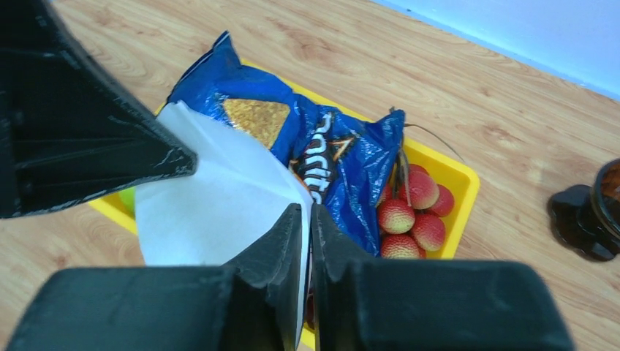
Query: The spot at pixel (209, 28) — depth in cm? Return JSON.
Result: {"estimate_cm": 51.4}
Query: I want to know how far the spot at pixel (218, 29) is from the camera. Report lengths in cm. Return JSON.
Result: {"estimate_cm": 51.4}
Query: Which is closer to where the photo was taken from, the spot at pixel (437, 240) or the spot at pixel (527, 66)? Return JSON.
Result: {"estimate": "spot at pixel (437, 240)"}
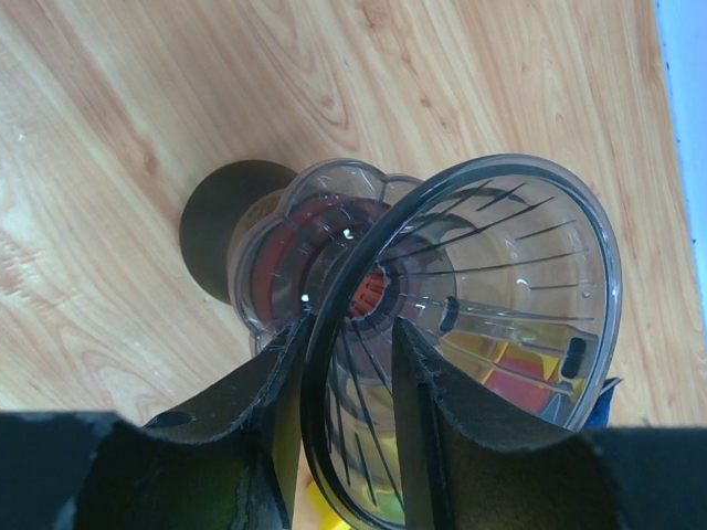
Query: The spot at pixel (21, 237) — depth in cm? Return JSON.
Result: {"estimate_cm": 24.2}
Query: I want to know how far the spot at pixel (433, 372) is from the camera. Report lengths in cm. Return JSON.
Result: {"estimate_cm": 9.7}
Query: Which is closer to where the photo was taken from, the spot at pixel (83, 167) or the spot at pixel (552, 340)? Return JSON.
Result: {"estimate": "spot at pixel (552, 340)"}
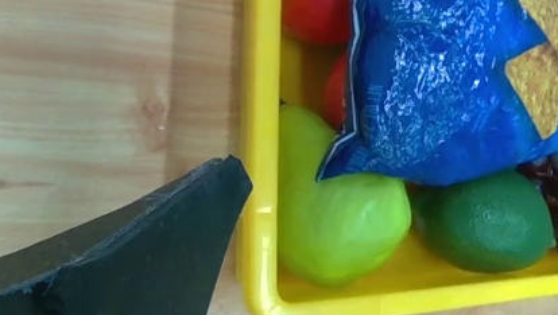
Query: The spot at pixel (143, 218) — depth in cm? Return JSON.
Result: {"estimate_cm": 10.9}
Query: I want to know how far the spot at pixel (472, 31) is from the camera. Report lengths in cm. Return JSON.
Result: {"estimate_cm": 24.6}
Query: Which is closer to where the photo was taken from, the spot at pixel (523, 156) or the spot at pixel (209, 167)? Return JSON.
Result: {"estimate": "spot at pixel (209, 167)"}
